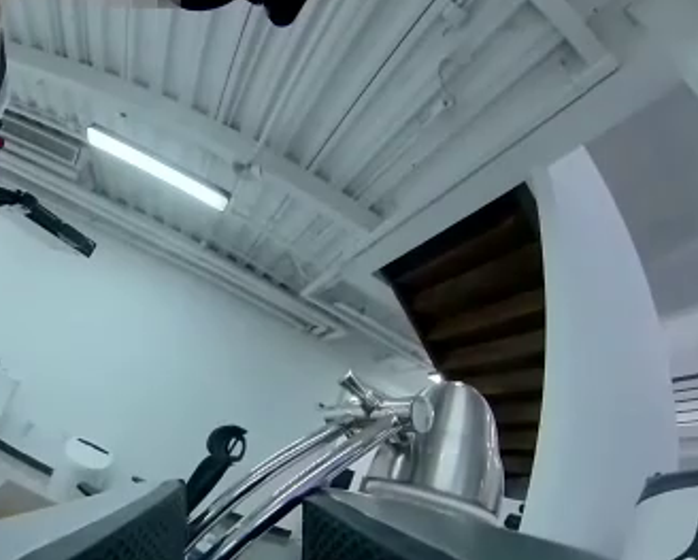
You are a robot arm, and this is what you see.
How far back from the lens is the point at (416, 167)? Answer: 198 centimetres
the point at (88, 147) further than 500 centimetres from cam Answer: no
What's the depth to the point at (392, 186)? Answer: 215 centimetres
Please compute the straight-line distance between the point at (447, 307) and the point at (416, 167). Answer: 102 centimetres
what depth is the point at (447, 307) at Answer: 245 centimetres
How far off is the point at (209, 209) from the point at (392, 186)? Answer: 160 centimetres
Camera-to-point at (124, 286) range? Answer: 251 centimetres
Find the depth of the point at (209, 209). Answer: 270 centimetres
